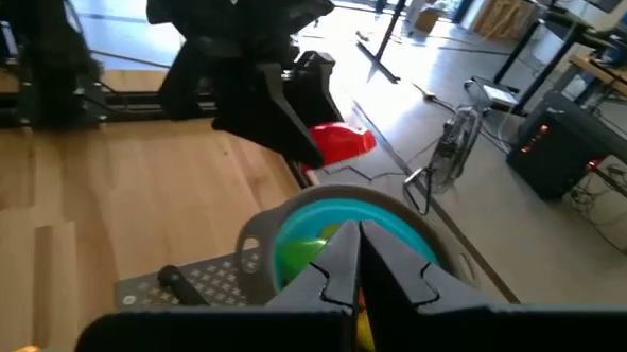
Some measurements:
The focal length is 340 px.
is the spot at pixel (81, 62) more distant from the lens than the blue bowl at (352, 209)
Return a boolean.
True
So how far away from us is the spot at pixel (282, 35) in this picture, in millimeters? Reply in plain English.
Approximately 264 mm.
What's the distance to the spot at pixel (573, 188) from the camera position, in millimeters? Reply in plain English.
It's 2572 mm away.
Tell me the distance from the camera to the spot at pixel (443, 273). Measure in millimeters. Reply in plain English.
The spot at pixel (443, 273) sits about 69 mm away.
